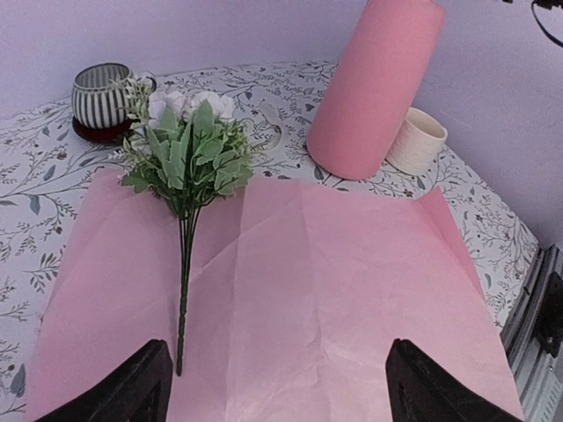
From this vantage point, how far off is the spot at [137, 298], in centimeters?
Roughly 25.5 centimeters.

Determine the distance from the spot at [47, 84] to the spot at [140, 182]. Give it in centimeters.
Roughly 32.7 centimeters.

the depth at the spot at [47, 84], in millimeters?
Roughly 386 millimeters.

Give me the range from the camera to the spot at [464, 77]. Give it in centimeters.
Roughly 56.9 centimeters.

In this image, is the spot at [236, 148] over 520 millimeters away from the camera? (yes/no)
No.

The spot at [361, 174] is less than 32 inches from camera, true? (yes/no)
Yes.

